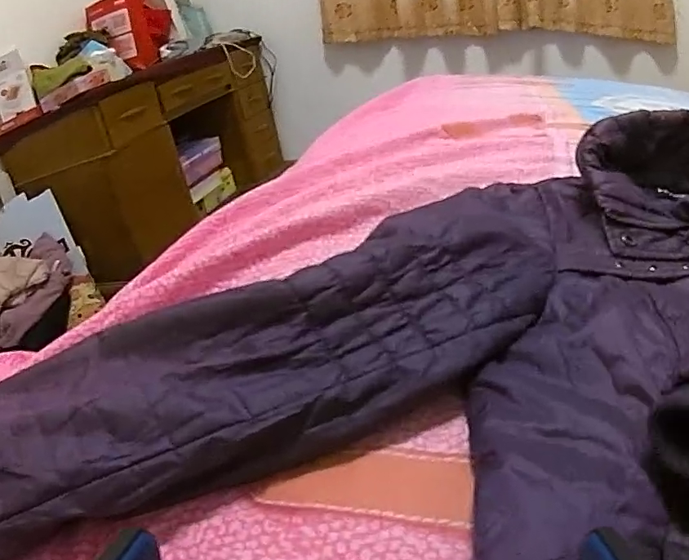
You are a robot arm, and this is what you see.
1. Can you tell how far the wooden desk seen at (151,153) is from the camera?
A: 1.59 metres
B: 5.67 metres
C: 2.43 metres
D: 3.71 metres
A
2. how far between pixel (304,372) and pixel (124,188)
A: 0.67 metres
B: 1.47 metres
C: 0.31 metres
B
3. Estimate the distance from the camera to the dark purple quilted jacket seen at (664,322).
A: 0.25 metres
B: 0.45 metres
A
4. Depth to pixel (196,206), please.
A: 1.35 metres
B: 0.96 metres
C: 1.91 metres
C
5. Check if pixel (450,413) is closer to camera than pixel (112,285).
A: Yes
B: No
A
6. Estimate the camera's range to pixel (24,24).
A: 0.34 metres
B: 1.53 metres
C: 3.23 metres
D: 0.72 metres
B
